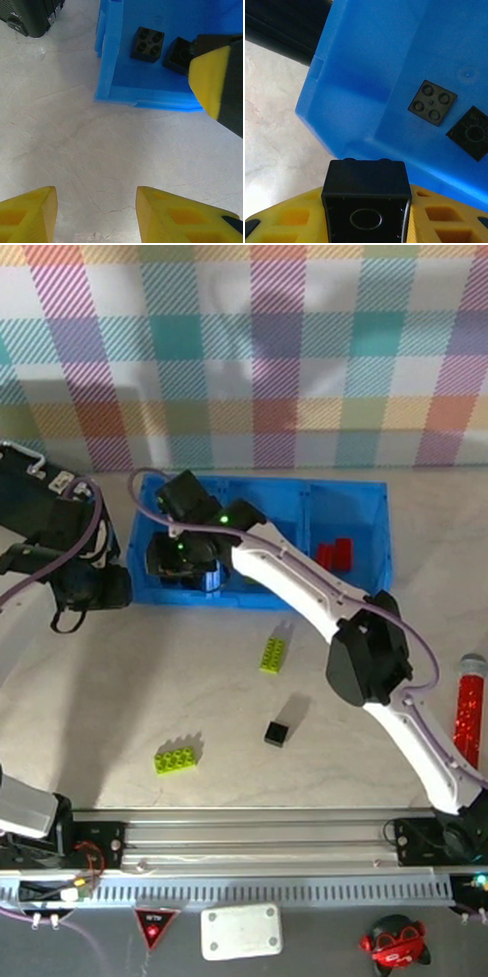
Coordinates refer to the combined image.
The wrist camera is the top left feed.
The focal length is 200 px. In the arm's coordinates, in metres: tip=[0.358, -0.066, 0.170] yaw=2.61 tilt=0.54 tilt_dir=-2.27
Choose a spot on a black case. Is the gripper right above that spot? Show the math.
Black case: at (32, 15)
Going straight down, the gripper lands at: (83, 160)
Error right in the image ≈ -0.049 m
Error up in the image ≈ 0.140 m
Image right, in the arm's axes = (cos(yaw), sin(yaw)) = (cos(2.61), sin(2.61)) = (-0.862, 0.507)
Image up, in the arm's axes = (-sin(yaw), cos(yaw)) = (-0.507, -0.862)
Move = error right * image right + error up * image up = -0.049 * (-0.862, 0.507) + 0.140 * (-0.507, -0.862) = (-0.029, -0.146) m
New position = tip + move = (0.358, -0.066) + (-0.029, -0.146) = (0.329, -0.212) m
Distance to move = sqrt((-0.029)^2 + (-0.146)^2) = 0.149 m
Lined up (within 0.02 m)? 0.149 >= 0.02, so no
